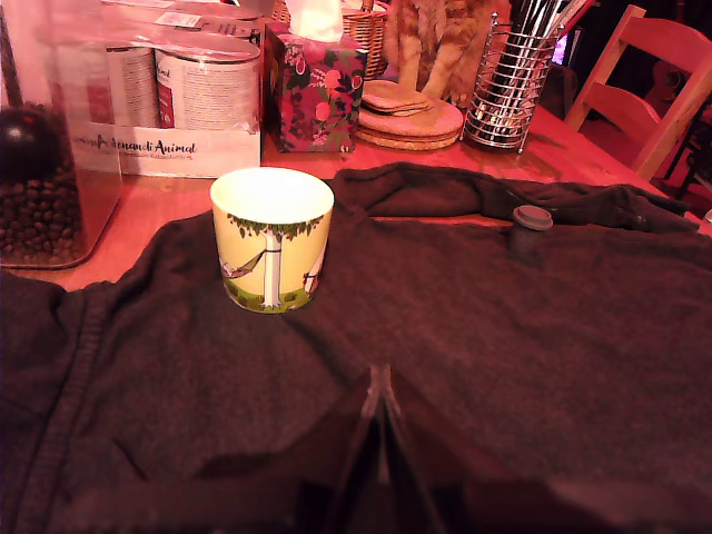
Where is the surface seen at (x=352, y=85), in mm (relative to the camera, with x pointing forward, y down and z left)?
(579, -215, 9)

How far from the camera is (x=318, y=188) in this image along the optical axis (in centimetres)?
36.5

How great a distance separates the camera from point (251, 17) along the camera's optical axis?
639 millimetres

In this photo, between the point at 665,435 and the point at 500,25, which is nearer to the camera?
the point at 665,435

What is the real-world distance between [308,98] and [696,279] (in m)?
0.43

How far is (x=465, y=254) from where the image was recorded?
0.45m

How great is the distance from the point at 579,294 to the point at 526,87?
13.41 inches

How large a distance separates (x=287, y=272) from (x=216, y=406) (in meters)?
0.10

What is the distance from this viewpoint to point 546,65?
2.114 ft

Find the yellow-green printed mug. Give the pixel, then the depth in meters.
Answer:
(273, 238), 0.319 meters

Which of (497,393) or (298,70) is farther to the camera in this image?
(298,70)

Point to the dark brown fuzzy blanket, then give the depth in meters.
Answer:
(467, 323), 0.377 meters

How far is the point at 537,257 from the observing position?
1.527ft

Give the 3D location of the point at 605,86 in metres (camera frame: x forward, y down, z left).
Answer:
(1.006, -0.369, -0.490)

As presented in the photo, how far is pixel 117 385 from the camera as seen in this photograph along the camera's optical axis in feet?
0.93

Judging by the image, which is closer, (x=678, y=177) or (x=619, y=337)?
(x=619, y=337)

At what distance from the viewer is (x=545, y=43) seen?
620 mm

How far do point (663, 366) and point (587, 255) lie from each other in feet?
0.47

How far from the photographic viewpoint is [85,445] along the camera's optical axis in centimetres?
25.2
